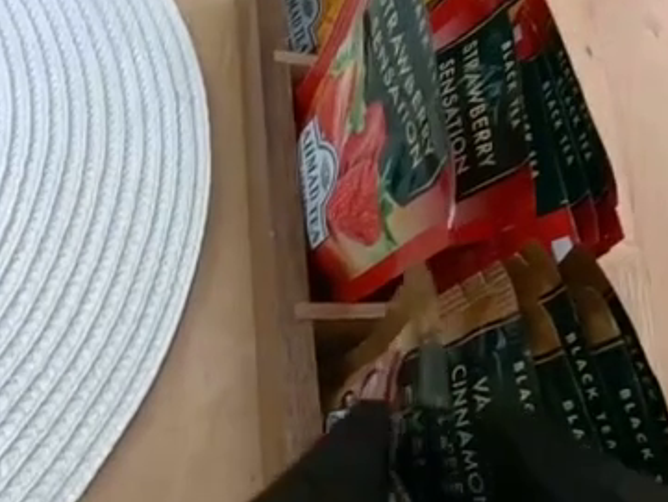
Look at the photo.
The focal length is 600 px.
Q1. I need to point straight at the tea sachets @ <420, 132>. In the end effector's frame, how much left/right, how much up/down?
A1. left by 0.3 cm and up by 4.7 cm

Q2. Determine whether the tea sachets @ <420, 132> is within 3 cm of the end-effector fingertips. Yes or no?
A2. no

